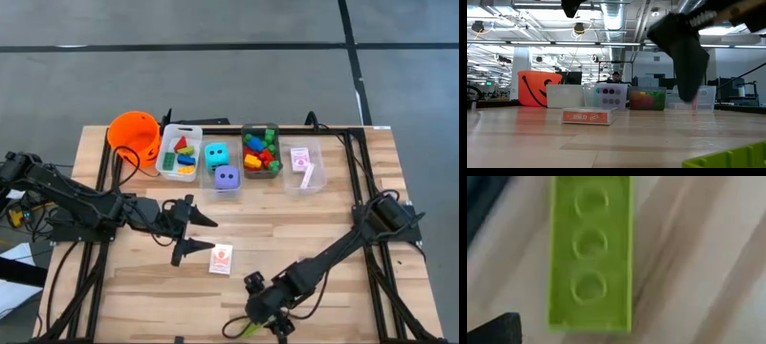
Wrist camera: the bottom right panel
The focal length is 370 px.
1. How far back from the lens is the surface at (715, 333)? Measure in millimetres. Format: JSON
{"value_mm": 143}
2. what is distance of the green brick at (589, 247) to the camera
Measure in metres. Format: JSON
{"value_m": 0.14}
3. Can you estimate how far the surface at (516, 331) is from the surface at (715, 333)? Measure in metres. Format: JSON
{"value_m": 0.08}
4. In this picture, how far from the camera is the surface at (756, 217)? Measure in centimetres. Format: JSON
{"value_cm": 15}
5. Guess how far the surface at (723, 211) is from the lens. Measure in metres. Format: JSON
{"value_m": 0.15}
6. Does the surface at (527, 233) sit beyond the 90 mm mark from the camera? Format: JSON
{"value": true}
